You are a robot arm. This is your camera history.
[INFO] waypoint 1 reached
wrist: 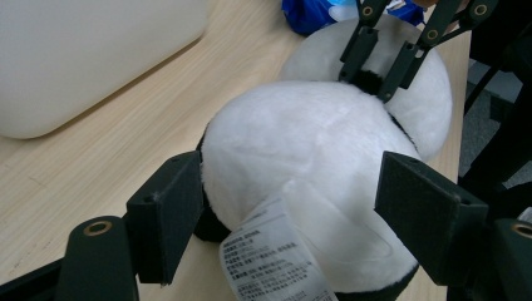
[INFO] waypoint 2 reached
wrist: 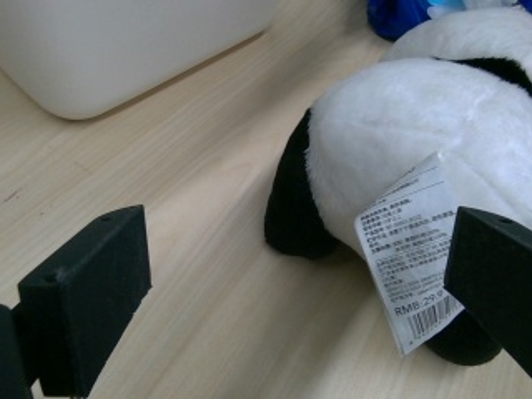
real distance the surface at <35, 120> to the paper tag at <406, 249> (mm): 282
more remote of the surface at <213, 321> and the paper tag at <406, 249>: surface at <213, 321>
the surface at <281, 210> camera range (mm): 205
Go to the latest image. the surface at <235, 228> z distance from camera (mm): 241
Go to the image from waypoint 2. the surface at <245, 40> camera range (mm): 361
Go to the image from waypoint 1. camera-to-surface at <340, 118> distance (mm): 122
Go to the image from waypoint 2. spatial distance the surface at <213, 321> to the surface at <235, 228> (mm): 62
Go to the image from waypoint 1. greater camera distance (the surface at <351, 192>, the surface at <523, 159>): surface at <523, 159>
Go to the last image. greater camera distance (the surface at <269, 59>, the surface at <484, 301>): surface at <269, 59>
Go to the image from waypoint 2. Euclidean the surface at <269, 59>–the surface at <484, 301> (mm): 314
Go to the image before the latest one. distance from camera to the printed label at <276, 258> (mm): 102
